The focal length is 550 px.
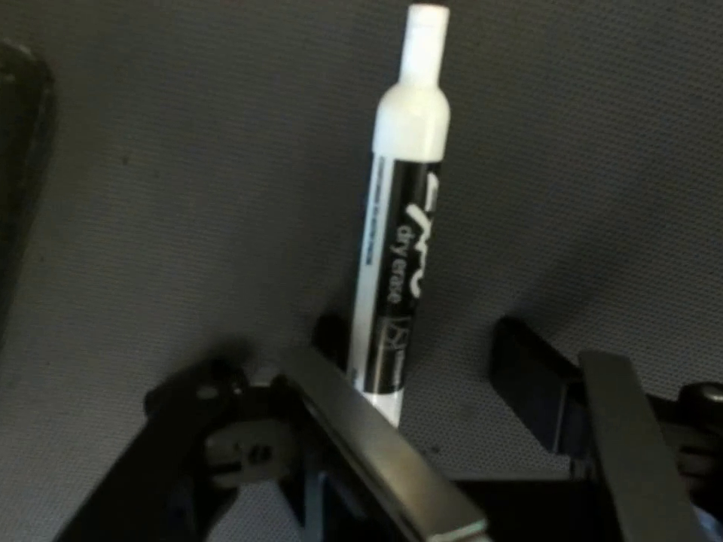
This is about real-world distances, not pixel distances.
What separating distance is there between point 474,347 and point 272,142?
8.4cm

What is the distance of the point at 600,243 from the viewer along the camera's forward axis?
0.514 feet

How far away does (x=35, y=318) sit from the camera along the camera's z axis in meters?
0.15

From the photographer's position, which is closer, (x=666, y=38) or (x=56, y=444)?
(x=666, y=38)

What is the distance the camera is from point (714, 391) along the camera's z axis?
0.409 feet

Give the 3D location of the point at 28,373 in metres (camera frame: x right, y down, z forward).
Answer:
(-0.101, 0.031, 0.161)

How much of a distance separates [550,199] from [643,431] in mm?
68

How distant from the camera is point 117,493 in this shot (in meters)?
0.08

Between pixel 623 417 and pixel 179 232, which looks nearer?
pixel 623 417

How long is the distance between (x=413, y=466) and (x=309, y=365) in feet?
0.15

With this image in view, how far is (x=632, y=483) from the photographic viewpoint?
8.7 centimetres

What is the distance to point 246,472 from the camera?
4.38 inches

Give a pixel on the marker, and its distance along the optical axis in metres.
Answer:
(395, 263), 0.142 metres

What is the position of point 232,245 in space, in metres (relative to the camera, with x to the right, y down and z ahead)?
(-0.036, -0.007, 0.150)

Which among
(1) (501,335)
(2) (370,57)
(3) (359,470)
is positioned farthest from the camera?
(1) (501,335)

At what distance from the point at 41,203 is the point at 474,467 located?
154 millimetres

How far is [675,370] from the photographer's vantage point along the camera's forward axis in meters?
0.17

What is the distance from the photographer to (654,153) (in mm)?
148
